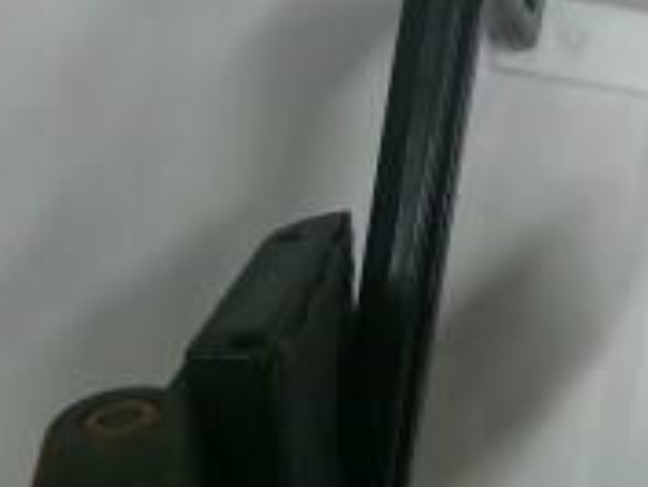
**Depth check: which is nearer the camera, the raised black handle near 415,181 or the spot at pixel 16,5?**
raised black handle near 415,181

**If I'm looking through this camera, how far away is the spot at pixel 616,371? Answer in metres. Leave out the unit.**
0.148

**How much distance lies between the raised black handle near 415,181 and the spot at pixel 616,371, point to point? Answer in metres. Leave out the unit.**
0.086

**What depth would a depth sensor at the camera report for the spot at pixel 499,258? Answer in metres. Leave out the unit.**
0.149

**Say the depth of the spot at pixel 598,375. Answer in metres. Leave out the unit.**
0.148

**What's the z-distance of the spot at pixel 16,386 from the camera? Answer in metres. Leave out the unit.**
0.163

**Is the camera more than 0.28 m away from the spot at pixel 34,265? True or false?**
False.

**From this vantage point, how far off is the spot at pixel 558,415? Answer in metres. Leave out the unit.**
0.150

